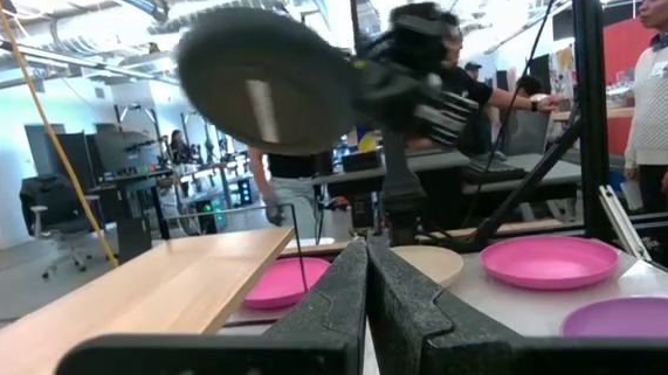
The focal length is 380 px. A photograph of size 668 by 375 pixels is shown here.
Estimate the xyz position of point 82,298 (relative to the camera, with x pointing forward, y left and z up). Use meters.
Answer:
(0.387, 0.263, -0.116)

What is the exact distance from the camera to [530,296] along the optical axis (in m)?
0.522

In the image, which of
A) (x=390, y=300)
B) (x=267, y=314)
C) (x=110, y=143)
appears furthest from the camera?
(x=110, y=143)

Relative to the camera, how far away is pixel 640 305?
0.431 m

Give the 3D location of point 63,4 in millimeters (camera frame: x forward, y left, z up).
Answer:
(3624, 2587, 1757)

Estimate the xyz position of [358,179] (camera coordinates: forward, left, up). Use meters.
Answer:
(1.086, -0.070, 0.023)

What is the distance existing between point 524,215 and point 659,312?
1.616 feet

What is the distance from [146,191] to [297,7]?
93.06 inches

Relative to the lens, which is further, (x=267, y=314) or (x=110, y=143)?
(x=110, y=143)

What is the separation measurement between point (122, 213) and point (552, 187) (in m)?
3.678

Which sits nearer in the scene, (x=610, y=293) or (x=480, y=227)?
(x=610, y=293)

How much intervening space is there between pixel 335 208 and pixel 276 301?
2.047 feet

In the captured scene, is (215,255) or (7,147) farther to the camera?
(7,147)

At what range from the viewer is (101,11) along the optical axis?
12.305ft

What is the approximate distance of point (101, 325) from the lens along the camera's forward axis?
1.076ft

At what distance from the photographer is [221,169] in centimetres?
464.0

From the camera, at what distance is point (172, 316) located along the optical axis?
31.8cm

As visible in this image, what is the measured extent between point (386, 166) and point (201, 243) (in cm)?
39.3

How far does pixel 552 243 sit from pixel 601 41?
361mm

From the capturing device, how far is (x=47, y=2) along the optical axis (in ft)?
11.724

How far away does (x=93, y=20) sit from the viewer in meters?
3.749

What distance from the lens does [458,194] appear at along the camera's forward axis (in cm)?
103.7

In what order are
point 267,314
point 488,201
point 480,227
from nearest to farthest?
point 267,314 < point 480,227 < point 488,201
